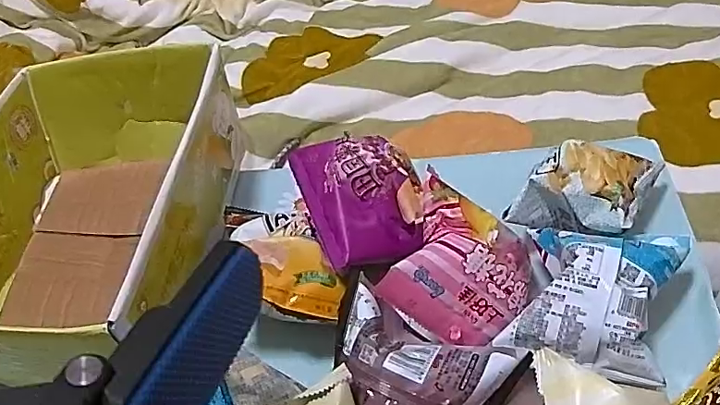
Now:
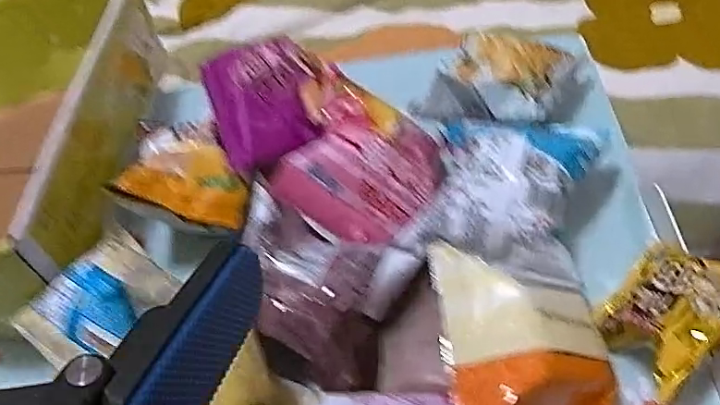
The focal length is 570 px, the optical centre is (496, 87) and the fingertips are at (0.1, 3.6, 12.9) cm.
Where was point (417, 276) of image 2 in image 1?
[514, 376]
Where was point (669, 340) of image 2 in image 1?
out of view
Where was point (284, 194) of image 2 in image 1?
[385, 294]
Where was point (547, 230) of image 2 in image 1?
[636, 334]
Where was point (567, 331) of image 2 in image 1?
out of view
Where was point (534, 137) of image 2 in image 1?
[626, 248]
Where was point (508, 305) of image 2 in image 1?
out of view
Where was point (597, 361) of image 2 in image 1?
out of view
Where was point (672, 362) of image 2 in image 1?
out of view
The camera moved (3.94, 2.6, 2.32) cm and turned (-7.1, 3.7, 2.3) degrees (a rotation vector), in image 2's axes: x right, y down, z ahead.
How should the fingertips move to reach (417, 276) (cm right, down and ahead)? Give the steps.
In image 1: (514, 376)
Lens distortion: too large to triangulate
Depth by eye ≈ 29.9 cm
Right of the camera ≈ -4.4 cm
Down from the camera ≈ 10.4 cm
Offset = (right, down, depth) − fingertips = (-4.4, 10.4, 29.9) − (0.1, 3.6, 12.9) = (-4.5, 6.8, 17.0) cm
Between the fingers? no
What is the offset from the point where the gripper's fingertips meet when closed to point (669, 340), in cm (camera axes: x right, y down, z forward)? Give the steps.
In image 1: out of view, so can't triangulate
Depth by eye ≈ 23.7 cm
Right of the camera ≈ 8.0 cm
Down from the camera ≈ 11.7 cm
Offset = (right, down, depth) − fingertips = (8.0, 11.7, 23.7) − (0.1, 3.6, 12.9) = (7.9, 8.1, 10.8) cm
Between the fingers? no
